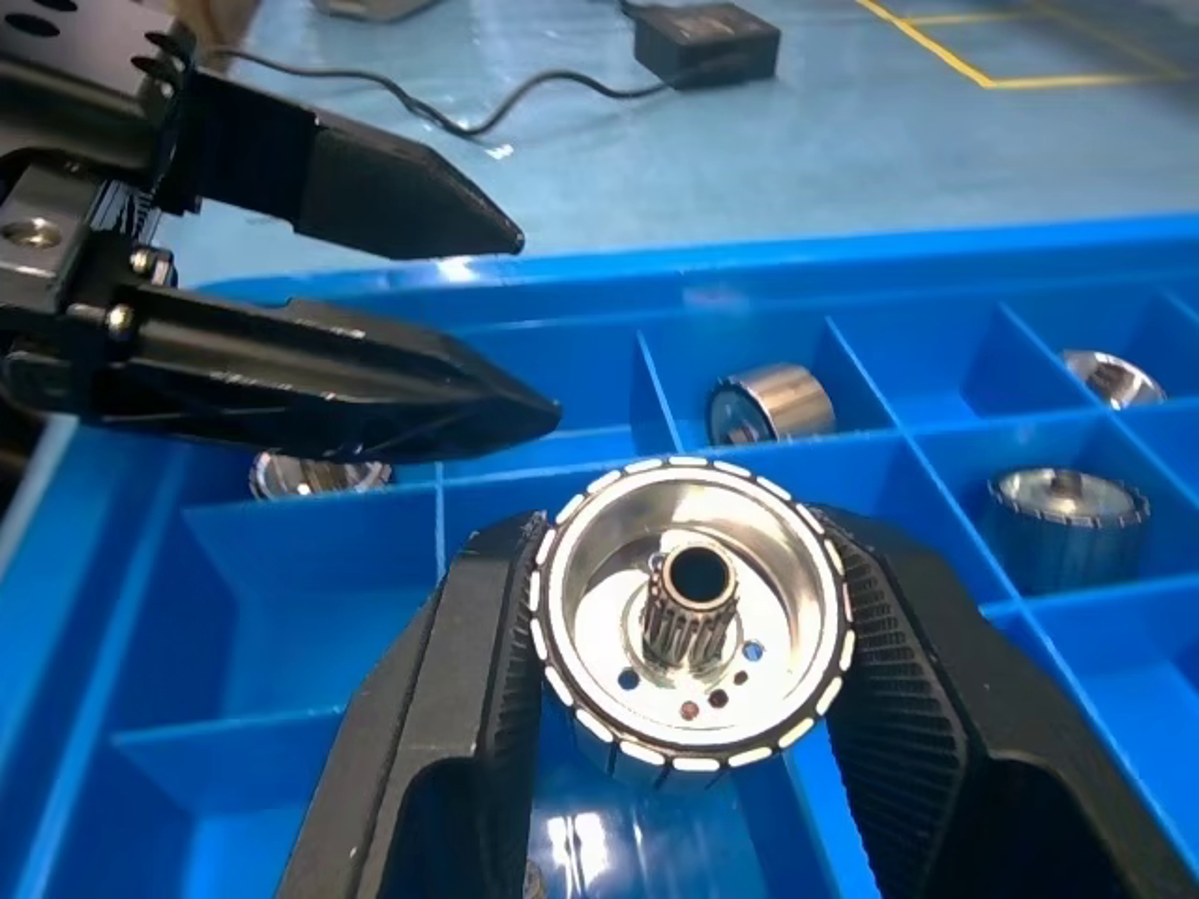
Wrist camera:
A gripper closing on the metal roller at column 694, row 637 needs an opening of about 0.034 meters.
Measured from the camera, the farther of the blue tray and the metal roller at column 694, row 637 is the blue tray.
